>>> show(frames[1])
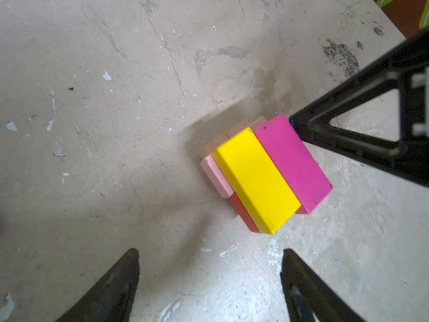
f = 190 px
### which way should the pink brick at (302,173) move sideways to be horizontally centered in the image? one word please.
left

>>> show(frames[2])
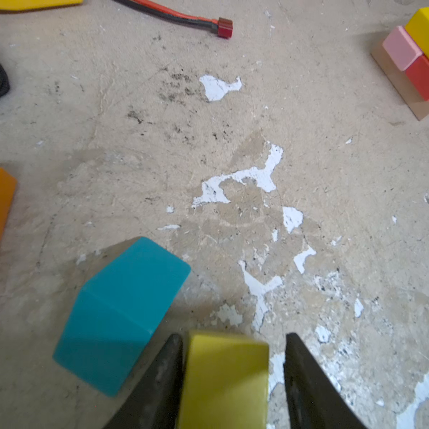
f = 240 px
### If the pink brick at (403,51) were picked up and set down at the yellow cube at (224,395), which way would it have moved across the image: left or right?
left

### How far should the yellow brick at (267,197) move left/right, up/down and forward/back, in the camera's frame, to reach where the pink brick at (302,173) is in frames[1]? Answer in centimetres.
right by 2.7 cm; up by 1.3 cm; forward by 1.0 cm

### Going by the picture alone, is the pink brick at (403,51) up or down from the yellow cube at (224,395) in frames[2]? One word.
up

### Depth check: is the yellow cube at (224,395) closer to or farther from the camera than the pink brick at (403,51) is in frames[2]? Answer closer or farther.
closer

